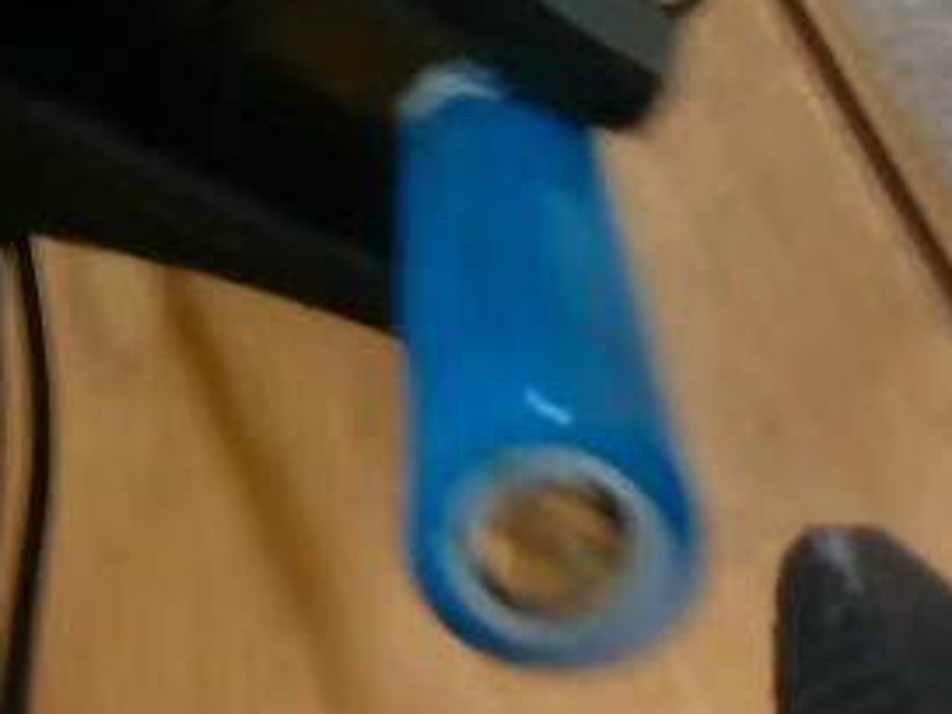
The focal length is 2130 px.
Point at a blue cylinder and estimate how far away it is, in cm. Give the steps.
Position in the image: (554, 533)
Endpoints: (406, 371), (647, 359)
Size in the image = sqrt((647 - 406)**2 + (371 - 359)**2) = 241 px
Actual size ~ 1.6 cm
Depth = focal length * actual size / size in the image = 2130 * 1.6 / 241 = 14.1 cm
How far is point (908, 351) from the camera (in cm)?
39.0
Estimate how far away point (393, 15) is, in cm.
17.7
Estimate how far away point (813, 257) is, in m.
0.409
